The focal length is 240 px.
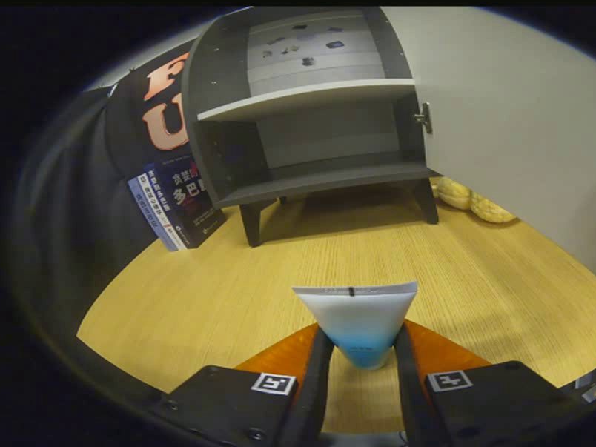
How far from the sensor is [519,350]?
0.12 metres

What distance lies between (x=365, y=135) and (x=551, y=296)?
25.16 inches

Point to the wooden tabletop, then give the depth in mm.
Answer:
(193, 293), 373 mm

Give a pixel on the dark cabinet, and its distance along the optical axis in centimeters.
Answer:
(311, 115), 62.6 centimeters

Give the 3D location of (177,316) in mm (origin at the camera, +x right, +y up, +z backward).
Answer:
(-201, -155, -323)

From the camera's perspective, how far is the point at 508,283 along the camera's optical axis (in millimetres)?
196

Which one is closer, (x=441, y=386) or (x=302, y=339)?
(x=441, y=386)

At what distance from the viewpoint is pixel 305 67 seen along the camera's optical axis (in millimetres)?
527

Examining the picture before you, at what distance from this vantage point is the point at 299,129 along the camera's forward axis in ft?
2.15

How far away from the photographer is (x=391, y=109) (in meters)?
0.58

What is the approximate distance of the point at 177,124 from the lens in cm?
79.5

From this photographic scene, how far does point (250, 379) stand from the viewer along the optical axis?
69mm

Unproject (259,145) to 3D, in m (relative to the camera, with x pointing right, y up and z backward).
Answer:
(-0.123, 0.256, -0.669)

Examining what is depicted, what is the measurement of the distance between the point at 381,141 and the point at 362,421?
0.72 meters

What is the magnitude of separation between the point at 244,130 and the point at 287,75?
0.689 feet

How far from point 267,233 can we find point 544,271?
491 mm

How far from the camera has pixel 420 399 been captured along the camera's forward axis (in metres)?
0.05

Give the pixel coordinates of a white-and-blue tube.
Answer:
(357, 319)

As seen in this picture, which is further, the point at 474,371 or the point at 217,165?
the point at 217,165

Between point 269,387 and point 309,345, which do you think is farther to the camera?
point 309,345
